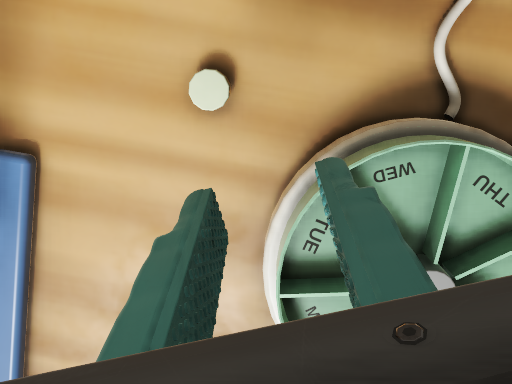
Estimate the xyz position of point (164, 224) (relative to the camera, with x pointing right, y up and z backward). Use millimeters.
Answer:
(-59, -21, -296)

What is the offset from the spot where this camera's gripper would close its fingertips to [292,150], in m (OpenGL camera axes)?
(0.017, 0.029, -0.096)

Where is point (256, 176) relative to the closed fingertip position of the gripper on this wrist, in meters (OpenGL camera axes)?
(-0.005, 0.013, -0.100)

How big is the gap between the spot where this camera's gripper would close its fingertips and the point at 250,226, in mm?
110

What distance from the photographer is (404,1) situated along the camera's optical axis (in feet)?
0.853

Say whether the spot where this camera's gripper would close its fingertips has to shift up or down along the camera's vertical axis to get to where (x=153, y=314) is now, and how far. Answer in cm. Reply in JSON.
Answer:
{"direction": "down", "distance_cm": 2.5}

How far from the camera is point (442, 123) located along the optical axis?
254 mm

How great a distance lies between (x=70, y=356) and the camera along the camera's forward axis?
32.0 centimetres

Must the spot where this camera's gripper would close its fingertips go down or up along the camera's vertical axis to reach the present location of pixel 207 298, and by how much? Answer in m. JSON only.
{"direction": "down", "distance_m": 0.027}

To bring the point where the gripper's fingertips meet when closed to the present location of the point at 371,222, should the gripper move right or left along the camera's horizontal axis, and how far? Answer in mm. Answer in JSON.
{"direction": "right", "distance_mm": 24}

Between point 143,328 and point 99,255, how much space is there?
8.44 inches

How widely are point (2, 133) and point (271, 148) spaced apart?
16.7 cm

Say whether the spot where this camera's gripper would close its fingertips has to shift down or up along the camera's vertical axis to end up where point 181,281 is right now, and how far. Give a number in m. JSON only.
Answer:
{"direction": "down", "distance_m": 0.019}

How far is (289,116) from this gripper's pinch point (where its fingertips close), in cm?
10.5

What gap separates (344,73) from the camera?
0.886ft

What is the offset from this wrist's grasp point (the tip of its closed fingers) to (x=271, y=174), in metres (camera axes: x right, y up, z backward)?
(0.004, 0.015, -0.100)

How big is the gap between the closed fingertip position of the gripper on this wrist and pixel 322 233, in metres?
0.089

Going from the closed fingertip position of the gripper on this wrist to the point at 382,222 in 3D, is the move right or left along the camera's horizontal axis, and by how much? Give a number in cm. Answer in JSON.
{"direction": "right", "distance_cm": 2.7}

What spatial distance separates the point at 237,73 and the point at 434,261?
0.153m

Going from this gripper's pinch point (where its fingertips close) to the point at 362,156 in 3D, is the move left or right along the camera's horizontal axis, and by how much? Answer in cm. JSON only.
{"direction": "right", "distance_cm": 4.9}
